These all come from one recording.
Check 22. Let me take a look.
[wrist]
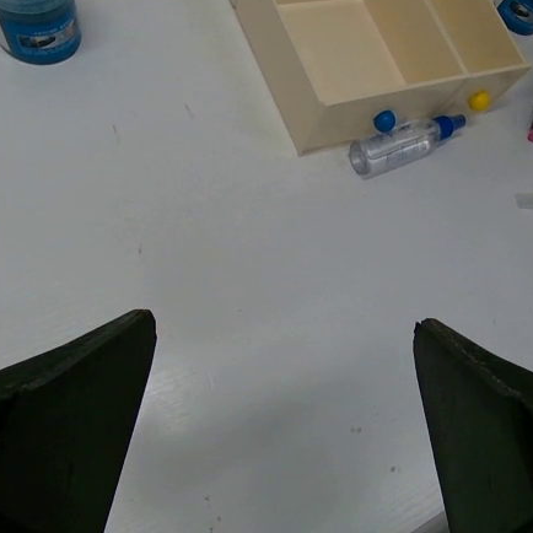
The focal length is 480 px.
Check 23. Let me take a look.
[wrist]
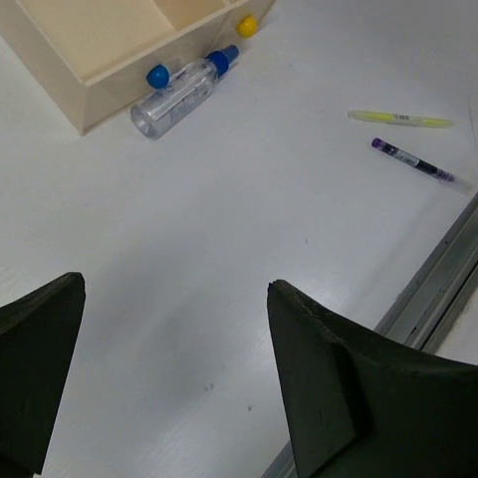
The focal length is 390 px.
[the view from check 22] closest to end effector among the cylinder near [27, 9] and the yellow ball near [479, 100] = The cylinder.
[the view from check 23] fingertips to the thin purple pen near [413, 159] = 40 centimetres.
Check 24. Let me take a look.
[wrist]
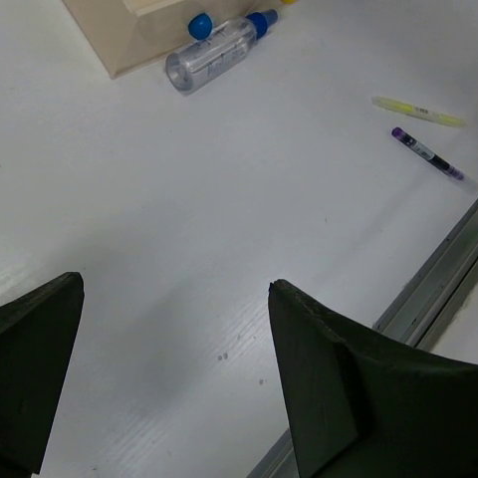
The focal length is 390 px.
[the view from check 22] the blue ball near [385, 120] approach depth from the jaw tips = 28 centimetres.
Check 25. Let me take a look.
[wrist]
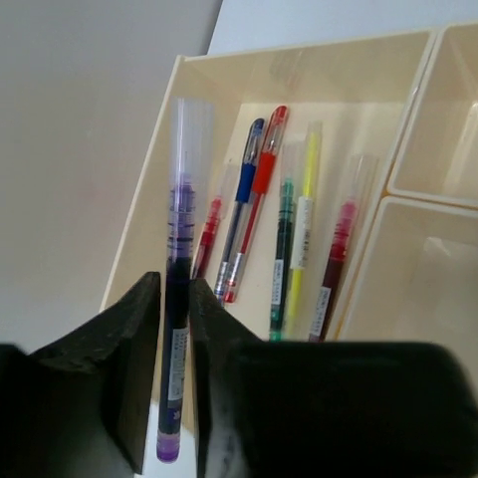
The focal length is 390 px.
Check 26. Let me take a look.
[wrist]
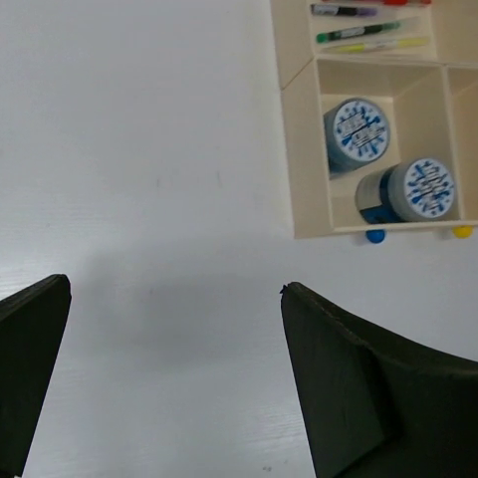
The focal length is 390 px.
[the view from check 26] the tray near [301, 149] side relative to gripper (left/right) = Right.
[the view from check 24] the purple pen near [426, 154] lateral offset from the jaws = 27 centimetres to the right.
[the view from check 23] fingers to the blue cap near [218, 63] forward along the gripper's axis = 28 centimetres.
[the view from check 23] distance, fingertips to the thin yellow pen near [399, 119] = 42 centimetres.
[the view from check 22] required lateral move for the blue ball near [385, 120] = Right.
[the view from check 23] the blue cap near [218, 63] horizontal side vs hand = Right.
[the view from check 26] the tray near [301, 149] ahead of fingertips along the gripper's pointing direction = 24 centimetres.
